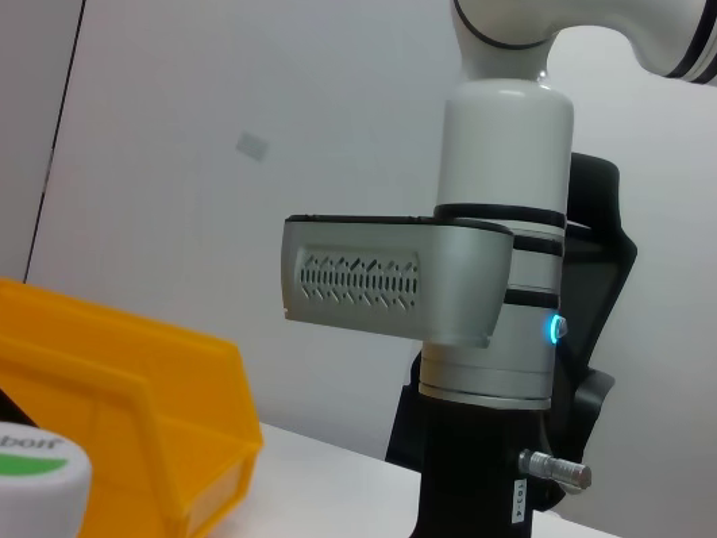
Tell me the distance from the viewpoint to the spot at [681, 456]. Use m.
approximately 2.462 m
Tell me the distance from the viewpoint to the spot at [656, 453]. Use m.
approximately 2.468 m
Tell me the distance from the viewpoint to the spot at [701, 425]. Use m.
approximately 2.446 m
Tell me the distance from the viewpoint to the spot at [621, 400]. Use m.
approximately 2.462 m
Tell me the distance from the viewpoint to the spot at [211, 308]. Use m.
approximately 0.832 m
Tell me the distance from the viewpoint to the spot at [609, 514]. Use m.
approximately 2.506 m
